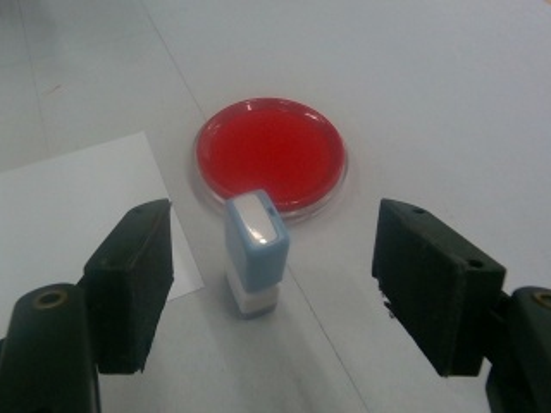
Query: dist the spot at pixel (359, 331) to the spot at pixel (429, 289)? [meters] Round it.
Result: 0.08 metres.
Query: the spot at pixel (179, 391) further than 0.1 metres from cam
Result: Yes.
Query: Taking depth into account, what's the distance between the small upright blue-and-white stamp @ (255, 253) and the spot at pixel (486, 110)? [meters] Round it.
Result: 0.20 metres.
